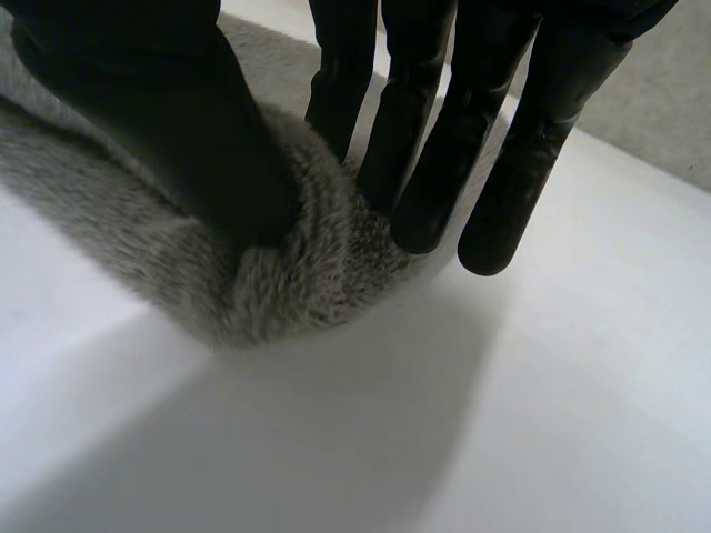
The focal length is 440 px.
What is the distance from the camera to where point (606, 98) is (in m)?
0.575

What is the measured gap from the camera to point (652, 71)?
0.541m

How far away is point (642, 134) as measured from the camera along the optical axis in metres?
0.569

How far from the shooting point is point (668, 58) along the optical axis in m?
0.529
